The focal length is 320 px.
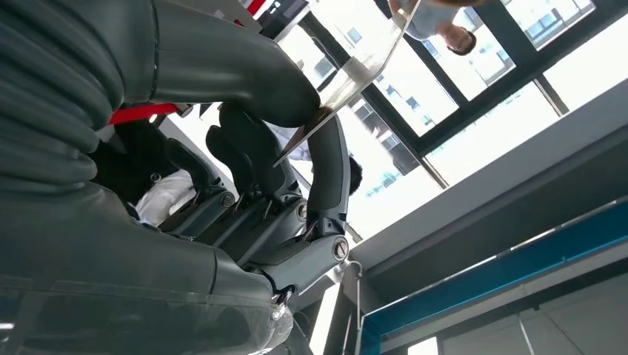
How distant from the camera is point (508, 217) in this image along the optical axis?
3.191m

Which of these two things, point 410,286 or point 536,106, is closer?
point 536,106

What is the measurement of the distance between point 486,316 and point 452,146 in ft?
5.960

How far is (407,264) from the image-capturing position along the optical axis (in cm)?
377.5

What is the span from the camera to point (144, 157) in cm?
172.6

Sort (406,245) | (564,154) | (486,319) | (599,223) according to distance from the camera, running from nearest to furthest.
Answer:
(599,223) < (486,319) < (564,154) < (406,245)

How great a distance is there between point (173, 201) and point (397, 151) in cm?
258.3

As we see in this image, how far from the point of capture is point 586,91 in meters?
2.843

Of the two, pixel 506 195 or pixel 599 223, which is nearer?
pixel 599 223

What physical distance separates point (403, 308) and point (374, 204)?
1983 mm

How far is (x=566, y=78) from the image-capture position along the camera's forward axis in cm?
285.5

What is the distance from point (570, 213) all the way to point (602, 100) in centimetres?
103.9

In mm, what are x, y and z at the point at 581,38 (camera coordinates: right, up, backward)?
(2249, 1201, -2651)

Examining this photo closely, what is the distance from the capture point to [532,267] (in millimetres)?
1732

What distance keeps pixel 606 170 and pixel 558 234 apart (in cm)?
176.5

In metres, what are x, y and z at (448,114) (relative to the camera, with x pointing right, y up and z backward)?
(1.381, 0.692, -3.257)

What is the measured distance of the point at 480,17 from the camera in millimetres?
2840

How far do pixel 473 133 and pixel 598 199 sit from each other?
121.7 centimetres

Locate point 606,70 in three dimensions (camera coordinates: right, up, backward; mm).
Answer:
(2538, 963, -2738)

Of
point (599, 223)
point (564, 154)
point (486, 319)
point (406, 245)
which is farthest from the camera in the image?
point (406, 245)

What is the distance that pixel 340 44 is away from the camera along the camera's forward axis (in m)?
3.167

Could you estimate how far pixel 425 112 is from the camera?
10.909ft
